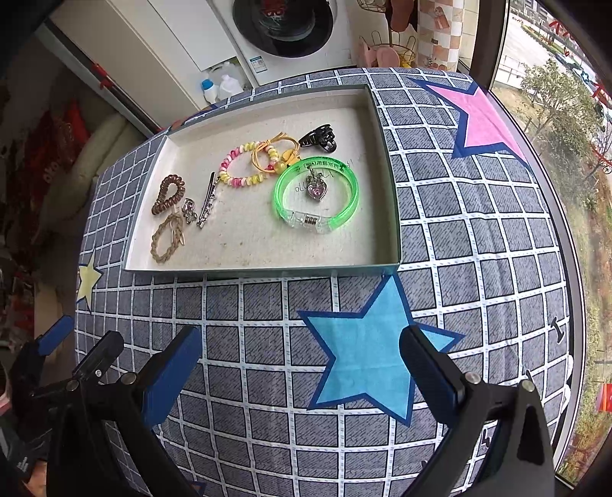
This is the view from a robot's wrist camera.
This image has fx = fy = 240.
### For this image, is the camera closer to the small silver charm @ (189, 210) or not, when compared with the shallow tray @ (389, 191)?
No.

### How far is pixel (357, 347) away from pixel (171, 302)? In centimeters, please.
19.8 cm.

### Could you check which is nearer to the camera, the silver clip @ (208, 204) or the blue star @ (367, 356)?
The blue star.

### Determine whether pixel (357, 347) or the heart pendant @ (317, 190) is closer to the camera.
Pixel (357, 347).

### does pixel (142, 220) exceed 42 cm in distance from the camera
No.

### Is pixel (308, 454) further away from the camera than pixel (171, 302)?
No.

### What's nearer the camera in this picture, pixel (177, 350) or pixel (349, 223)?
Pixel (177, 350).

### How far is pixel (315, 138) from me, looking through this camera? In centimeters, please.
21.8 cm.

